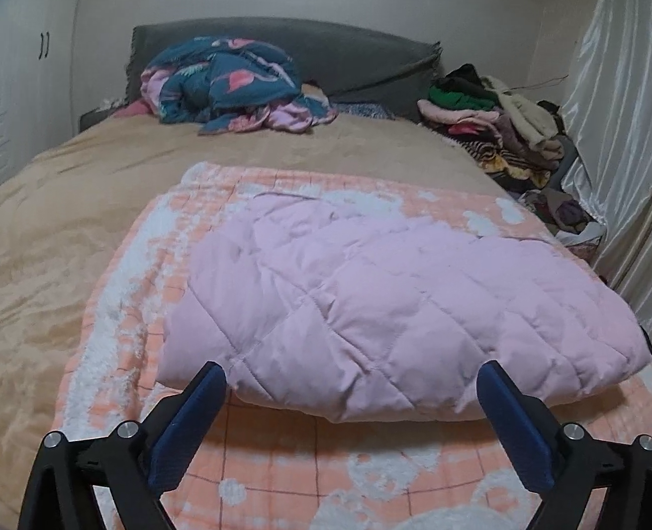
| camera-to-crumpled teal patterned quilt at x=224, y=87 distance | 103.0 centimetres. |
| the folded pink quilted jacket at x=390, y=313 z-depth | 23.0 centimetres. |
| larger camera distance the spot at x=351, y=42 or the spot at x=236, y=403 | The spot at x=351, y=42. |
| estimated depth of the spot at x=393, y=155 | 104.7 centimetres. |
| the spot at x=134, y=244 depth estimate | 42.7 centimetres. |
| Euclidean distance the spot at x=134, y=244 to the crumpled teal patterned quilt at x=224, y=87 | 90.1 centimetres. |
| depth offset the spot at x=368, y=428 relative to the spot at x=121, y=475 | 20.6 centimetres. |
